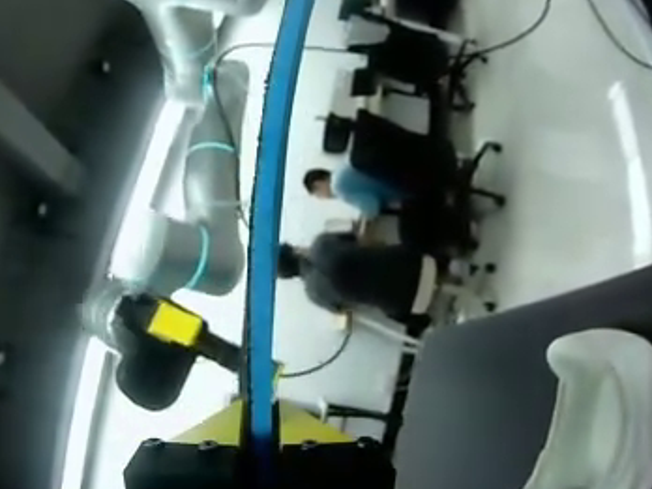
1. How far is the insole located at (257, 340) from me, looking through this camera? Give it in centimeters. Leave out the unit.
9.8
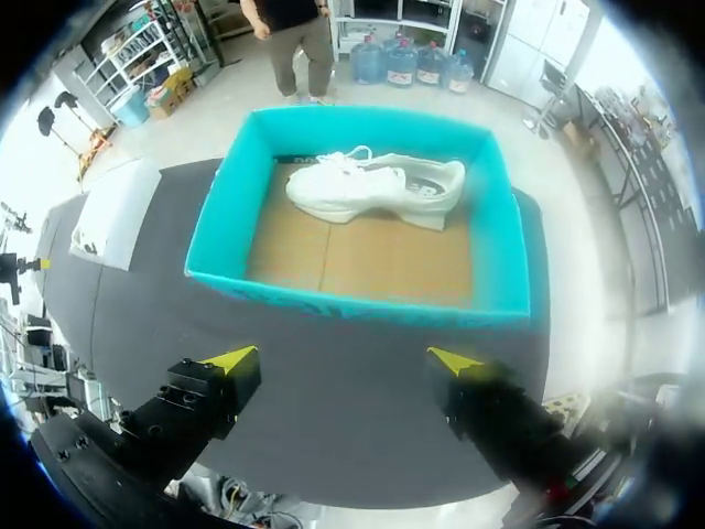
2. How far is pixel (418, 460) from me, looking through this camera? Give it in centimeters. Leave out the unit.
28.4
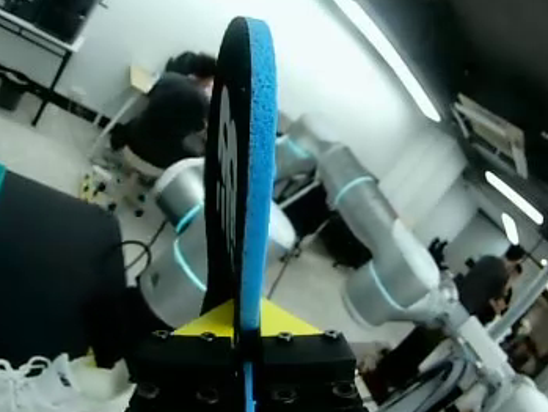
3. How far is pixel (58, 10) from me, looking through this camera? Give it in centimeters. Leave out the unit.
176.4
